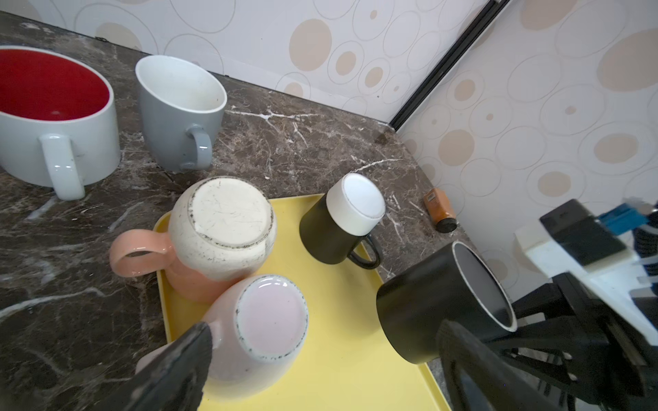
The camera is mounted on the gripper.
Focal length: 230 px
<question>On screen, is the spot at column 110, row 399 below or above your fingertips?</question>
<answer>below</answer>
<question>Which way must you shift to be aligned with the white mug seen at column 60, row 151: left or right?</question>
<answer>left</answer>
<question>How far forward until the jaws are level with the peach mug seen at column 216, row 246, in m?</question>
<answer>around 0.08 m</answer>
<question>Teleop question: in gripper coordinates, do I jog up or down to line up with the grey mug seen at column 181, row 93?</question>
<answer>up</answer>
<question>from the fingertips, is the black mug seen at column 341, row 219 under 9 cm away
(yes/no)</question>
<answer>no</answer>
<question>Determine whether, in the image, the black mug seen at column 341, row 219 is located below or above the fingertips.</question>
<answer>above</answer>
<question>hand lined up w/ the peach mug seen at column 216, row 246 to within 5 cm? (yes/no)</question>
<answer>no</answer>
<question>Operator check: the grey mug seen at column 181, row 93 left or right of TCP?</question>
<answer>left</answer>
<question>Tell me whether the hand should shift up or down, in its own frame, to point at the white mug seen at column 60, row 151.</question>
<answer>up</answer>
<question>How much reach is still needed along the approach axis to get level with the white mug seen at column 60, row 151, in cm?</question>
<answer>around 12 cm</answer>
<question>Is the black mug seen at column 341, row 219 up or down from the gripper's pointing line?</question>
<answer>down</answer>
